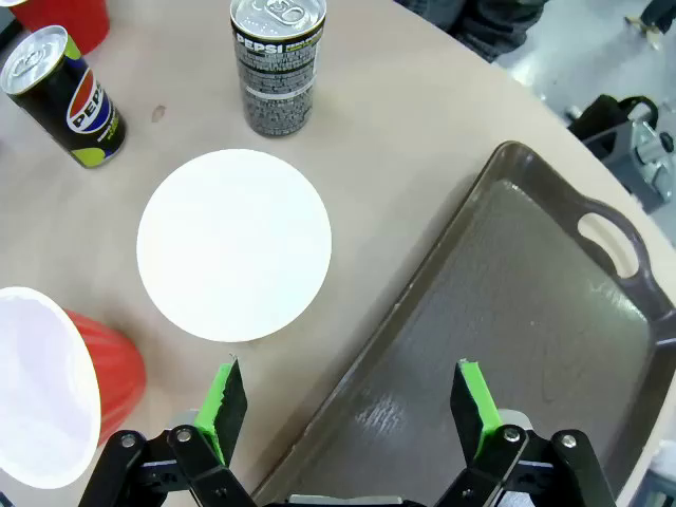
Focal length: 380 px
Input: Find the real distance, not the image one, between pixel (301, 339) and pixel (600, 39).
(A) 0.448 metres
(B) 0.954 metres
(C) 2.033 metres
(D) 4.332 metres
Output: C
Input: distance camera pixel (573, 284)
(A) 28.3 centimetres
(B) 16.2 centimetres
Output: A
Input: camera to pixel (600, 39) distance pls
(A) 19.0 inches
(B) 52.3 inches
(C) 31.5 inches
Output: B
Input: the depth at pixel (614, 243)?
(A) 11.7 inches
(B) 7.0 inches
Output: A
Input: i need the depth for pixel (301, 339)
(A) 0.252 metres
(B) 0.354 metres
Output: A
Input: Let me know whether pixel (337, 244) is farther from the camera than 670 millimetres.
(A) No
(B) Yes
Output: A
